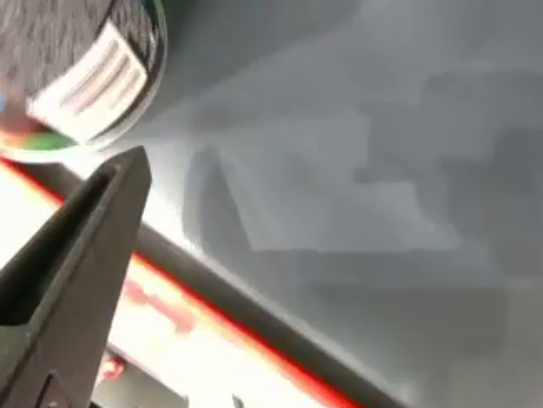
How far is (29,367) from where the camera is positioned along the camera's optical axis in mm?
78

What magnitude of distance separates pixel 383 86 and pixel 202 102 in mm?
54

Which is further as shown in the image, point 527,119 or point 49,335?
point 527,119

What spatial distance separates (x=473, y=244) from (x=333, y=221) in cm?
4.1

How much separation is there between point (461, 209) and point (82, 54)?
108mm

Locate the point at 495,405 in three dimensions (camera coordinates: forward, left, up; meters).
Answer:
(0.150, -0.063, -0.056)

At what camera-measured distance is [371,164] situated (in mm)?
159

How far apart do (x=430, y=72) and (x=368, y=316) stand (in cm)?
7.5

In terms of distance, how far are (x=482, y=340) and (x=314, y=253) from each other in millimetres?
53

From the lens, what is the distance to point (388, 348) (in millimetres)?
152

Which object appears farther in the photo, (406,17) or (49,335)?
(406,17)

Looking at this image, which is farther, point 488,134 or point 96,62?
point 488,134

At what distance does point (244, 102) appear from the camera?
0.162 metres

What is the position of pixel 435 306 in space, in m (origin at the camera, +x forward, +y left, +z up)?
(0.153, -0.047, -0.029)

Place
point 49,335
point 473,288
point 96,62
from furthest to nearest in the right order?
point 473,288 → point 96,62 → point 49,335

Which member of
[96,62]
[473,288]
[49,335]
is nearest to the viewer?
[49,335]

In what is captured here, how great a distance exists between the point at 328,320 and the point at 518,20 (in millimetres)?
109

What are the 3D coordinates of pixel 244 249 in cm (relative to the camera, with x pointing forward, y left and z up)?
(15.6, 0.7, -1.3)

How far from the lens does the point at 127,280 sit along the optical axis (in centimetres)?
15.8

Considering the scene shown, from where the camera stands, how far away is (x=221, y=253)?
15.6 centimetres

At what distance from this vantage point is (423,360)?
0.152m

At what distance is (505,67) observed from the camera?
16.3 cm

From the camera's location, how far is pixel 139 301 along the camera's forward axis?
160mm
